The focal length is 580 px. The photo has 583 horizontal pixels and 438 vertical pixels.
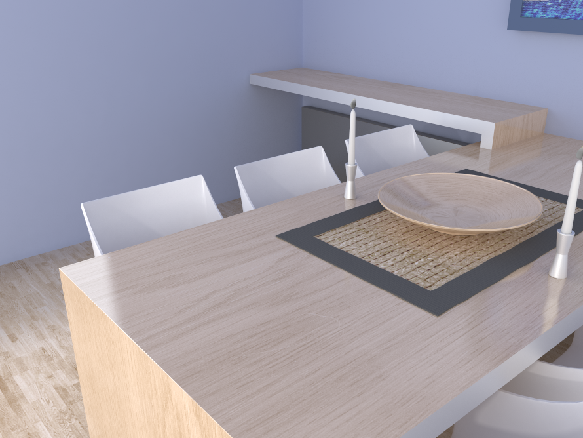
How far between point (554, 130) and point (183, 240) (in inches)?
78.7

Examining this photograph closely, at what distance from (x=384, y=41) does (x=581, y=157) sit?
230 centimetres

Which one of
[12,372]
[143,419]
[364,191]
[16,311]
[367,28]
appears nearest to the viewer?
[143,419]

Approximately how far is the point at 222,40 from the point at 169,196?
190 cm

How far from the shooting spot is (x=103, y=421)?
1611mm

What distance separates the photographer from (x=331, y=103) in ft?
13.0

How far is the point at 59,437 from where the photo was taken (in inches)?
77.6

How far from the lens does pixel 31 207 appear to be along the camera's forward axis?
317cm

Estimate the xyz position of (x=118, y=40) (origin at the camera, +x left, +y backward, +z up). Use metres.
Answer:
(0.95, -3.21, 0.98)

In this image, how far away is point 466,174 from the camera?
2.01m

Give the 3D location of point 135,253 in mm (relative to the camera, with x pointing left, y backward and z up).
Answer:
(439, -1644, -97)

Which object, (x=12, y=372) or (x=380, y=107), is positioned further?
(x=380, y=107)

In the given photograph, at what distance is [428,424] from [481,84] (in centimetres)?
241

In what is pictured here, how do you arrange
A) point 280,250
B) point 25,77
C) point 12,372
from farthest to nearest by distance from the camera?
point 25,77 → point 12,372 → point 280,250

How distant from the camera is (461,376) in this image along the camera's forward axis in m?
1.13

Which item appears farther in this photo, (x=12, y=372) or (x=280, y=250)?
(x=12, y=372)

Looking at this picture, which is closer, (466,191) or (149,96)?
(466,191)

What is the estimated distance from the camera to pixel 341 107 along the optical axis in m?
3.90

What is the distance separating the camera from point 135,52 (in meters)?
3.30

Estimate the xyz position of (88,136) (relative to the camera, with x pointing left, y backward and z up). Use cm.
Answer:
(114, -326, 46)

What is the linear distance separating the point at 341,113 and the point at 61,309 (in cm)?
217

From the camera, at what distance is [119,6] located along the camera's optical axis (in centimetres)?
316

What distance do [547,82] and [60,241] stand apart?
2725 millimetres
